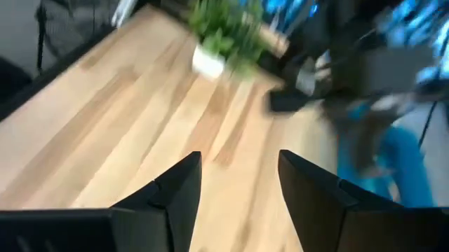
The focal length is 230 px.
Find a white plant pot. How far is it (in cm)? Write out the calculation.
Location: (208, 63)
Endpoints: (193, 55), (222, 71)
Span in pixels = √((222 - 193)² + (71 - 55)²) = 33 px
Physical span ≈ 6.6 cm
Depth = focal length × physical span / span in pixels = 230 × 6.6 / 33 = 46.0 cm
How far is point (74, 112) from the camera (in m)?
0.35
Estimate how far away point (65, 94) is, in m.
0.36
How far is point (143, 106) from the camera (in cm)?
39.8
